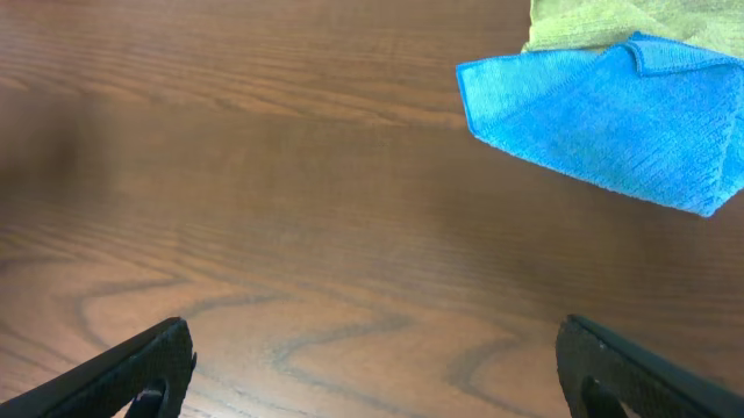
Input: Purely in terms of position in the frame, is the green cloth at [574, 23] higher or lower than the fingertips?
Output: Higher
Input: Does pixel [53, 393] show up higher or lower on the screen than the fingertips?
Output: Lower
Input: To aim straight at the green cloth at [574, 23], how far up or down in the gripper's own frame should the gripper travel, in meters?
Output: up by 0.082
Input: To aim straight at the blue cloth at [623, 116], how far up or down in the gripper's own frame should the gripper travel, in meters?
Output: up by 0.009
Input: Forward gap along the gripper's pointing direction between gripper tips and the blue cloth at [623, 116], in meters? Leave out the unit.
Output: 0.252
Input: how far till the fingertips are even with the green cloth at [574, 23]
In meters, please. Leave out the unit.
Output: 0.311
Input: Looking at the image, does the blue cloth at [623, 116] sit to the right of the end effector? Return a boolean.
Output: True
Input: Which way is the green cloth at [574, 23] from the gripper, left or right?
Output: right
